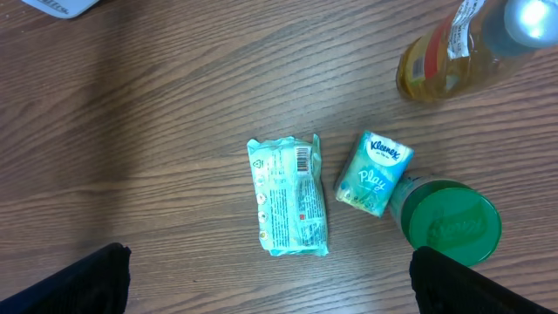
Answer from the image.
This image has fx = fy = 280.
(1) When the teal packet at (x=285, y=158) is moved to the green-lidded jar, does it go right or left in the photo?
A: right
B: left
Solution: A
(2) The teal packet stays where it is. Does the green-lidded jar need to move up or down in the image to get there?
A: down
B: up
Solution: B
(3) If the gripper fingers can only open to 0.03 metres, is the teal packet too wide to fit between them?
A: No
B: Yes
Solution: B
